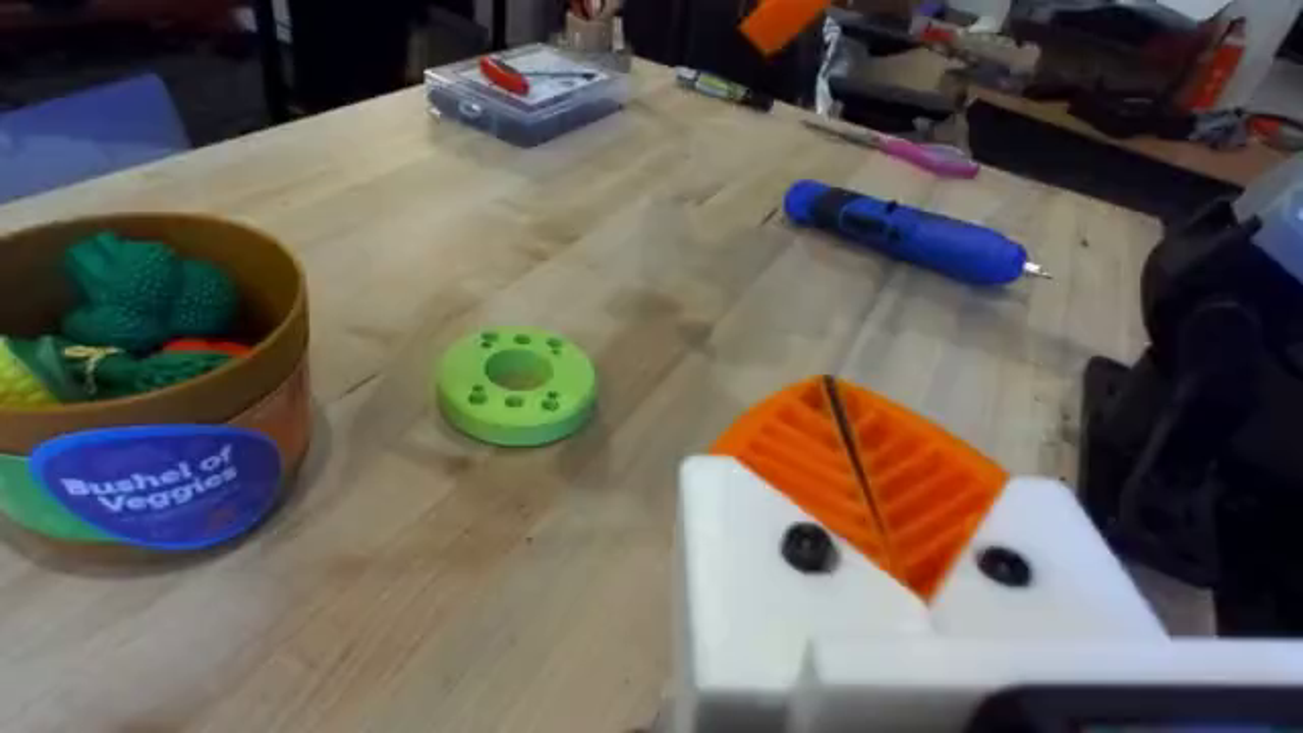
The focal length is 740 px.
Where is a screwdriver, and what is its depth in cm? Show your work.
Position in the image: (957, 247)
Endpoints: (785, 203), (1048, 274)
Apparent size = √((1048 − 785)² + (274 − 203)²) = 272 px
Physical size ≈ 24.3 cm
Distance = focal length × physical size ÷ apparent size = 740 × 24.3 ÷ 272 = 66.1 cm
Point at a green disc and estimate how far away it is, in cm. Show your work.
Position in the image: (518, 375)
Endpoints: (434, 386), (595, 386)
Apparent size = 595 − 434 = 161 px
Physical size ≈ 8.6 cm
Distance = focal length × physical size ÷ apparent size = 740 × 8.6 ÷ 161 = 39.5 cm
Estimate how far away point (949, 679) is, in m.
0.082
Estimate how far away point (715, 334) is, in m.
0.507
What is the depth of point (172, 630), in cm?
28.5
